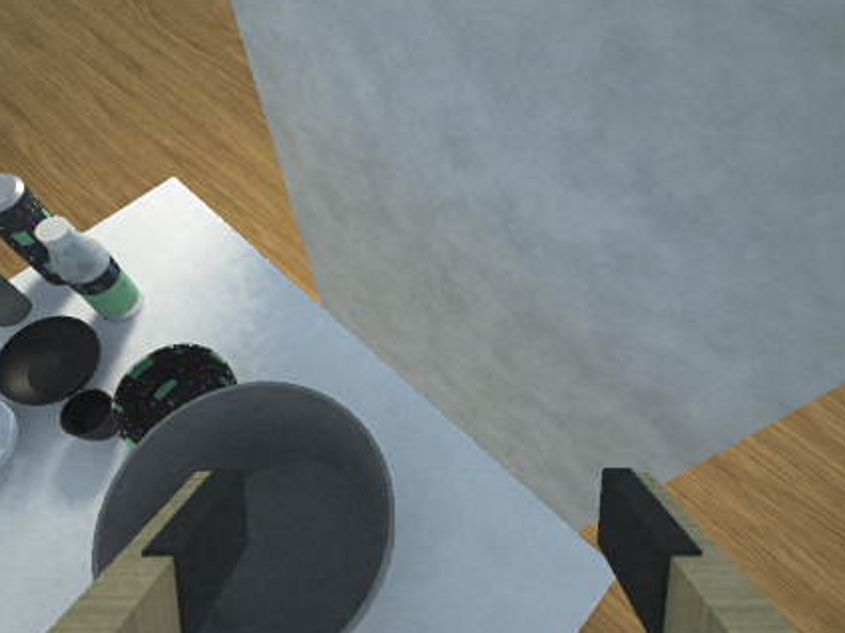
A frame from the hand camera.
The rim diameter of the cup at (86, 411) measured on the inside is 0.047 m.
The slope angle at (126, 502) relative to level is 89 degrees.
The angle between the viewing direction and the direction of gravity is 30 degrees.
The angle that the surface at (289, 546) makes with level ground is 0 degrees.
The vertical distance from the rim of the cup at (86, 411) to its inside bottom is 0.031 m.
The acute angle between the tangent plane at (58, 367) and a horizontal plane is 0 degrees.
